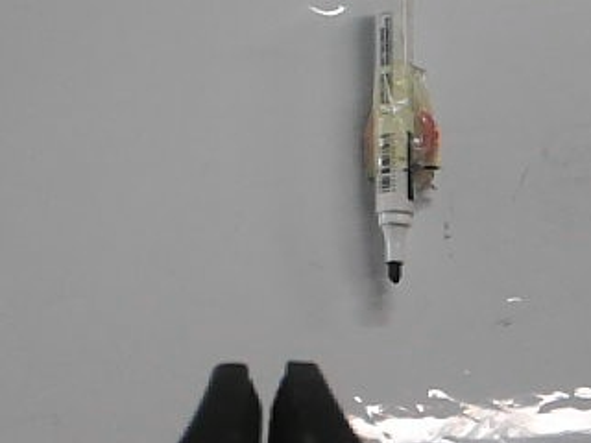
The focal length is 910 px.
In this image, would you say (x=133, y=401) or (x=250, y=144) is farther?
(x=250, y=144)

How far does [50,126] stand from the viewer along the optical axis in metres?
0.38

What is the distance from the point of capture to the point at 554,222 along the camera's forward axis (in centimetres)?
36.9

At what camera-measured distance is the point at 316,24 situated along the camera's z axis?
15.52 inches

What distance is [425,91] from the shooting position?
0.38 meters

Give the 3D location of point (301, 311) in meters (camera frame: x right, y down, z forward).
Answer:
(0.002, 0.035, 0.355)

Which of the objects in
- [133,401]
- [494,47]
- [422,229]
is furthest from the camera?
[494,47]

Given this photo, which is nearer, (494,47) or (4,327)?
(4,327)

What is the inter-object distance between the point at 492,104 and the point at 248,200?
0.11m

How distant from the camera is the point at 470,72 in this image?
0.39 meters

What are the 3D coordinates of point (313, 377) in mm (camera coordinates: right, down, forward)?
(2, 18, 107)

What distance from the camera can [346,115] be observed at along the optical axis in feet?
1.25

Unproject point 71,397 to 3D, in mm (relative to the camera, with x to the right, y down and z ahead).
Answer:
(-84, 65, 342)

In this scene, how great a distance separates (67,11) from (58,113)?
49 mm

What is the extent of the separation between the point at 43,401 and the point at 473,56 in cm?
22.5

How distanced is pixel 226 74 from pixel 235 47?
0.046ft

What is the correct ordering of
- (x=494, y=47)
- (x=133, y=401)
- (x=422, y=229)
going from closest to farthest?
(x=133, y=401), (x=422, y=229), (x=494, y=47)

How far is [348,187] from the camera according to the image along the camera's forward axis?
1.216 ft

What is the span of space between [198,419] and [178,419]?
0.833ft

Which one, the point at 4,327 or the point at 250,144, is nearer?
the point at 4,327

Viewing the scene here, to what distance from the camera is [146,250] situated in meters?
0.36

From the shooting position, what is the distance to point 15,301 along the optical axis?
35.2cm
